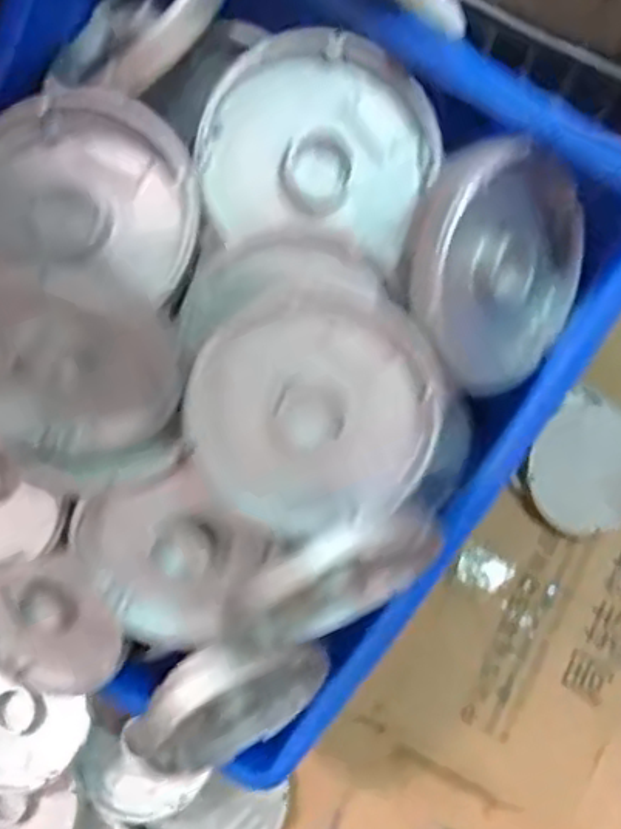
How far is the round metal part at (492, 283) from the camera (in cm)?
51.5
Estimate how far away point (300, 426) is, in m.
0.482
